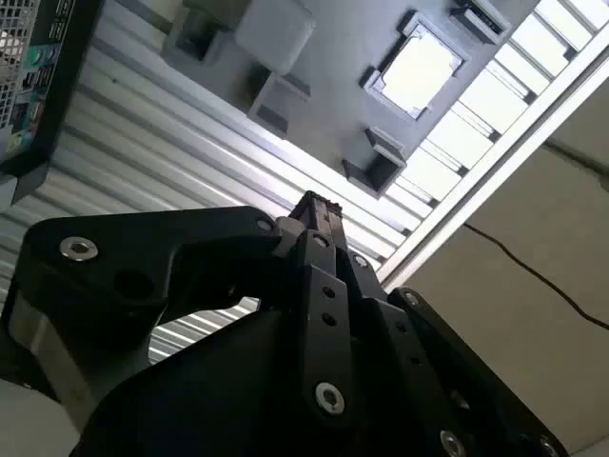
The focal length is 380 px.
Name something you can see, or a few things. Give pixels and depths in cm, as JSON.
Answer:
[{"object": "bright square", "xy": [416, 70], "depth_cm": 28.3}]

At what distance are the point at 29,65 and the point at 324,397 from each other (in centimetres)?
29.5

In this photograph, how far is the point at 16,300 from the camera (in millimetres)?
73

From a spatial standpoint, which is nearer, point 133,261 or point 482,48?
point 133,261

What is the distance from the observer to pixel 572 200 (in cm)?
87.6

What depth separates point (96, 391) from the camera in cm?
6.2

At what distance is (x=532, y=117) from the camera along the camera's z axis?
0.325m

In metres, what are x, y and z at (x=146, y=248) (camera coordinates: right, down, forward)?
(-0.033, 0.005, 0.080)

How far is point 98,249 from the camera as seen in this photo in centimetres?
7.3

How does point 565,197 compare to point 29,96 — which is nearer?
point 29,96

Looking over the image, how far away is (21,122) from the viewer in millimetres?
275

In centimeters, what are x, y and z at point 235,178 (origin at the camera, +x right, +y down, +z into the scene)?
(-6.4, -4.6, 35.1)

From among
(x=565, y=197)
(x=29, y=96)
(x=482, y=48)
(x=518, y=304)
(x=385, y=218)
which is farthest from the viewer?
(x=518, y=304)

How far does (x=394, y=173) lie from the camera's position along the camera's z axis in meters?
0.301

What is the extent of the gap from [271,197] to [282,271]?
25.4cm

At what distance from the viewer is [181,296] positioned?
96mm

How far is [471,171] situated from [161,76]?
0.933 feet

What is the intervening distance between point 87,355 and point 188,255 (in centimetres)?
3.1
